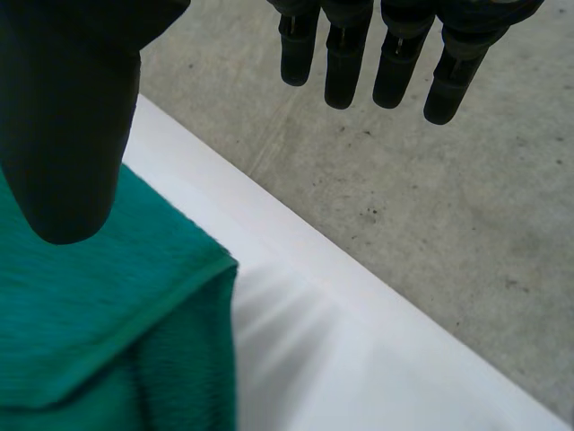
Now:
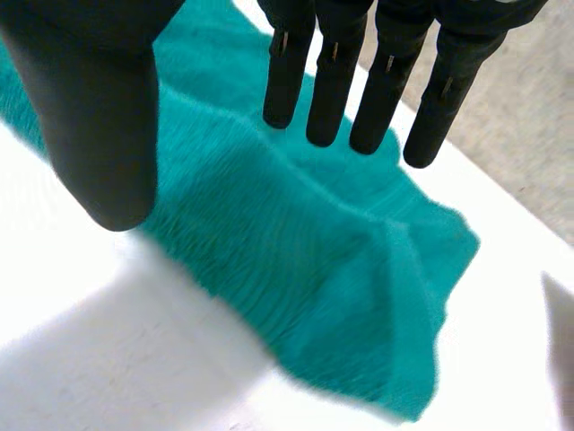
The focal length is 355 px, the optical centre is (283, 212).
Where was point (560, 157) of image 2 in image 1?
[487, 290]
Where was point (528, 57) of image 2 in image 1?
[436, 194]
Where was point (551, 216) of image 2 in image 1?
[492, 354]
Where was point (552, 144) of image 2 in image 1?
[476, 276]
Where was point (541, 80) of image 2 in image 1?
[452, 214]
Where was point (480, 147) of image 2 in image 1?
[408, 281]
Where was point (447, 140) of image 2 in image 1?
[374, 274]
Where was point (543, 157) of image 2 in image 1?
[471, 290]
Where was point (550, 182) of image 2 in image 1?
[483, 316]
